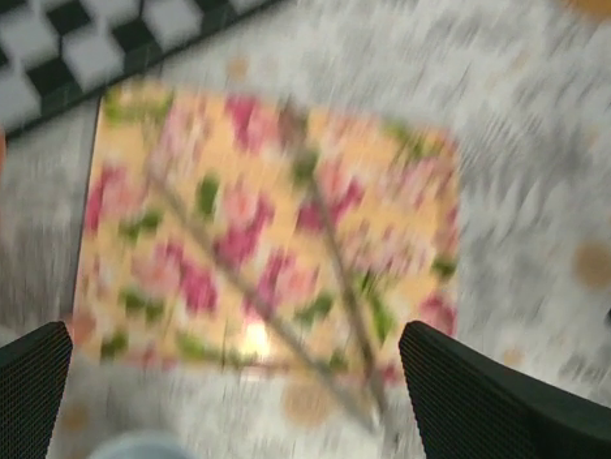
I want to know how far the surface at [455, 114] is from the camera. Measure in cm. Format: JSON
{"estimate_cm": 51.9}

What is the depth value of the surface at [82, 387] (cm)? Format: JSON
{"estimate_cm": 39.1}

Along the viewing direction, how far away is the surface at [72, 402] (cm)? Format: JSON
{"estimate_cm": 38.7}

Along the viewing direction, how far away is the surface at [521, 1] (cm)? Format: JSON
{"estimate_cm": 56.2}

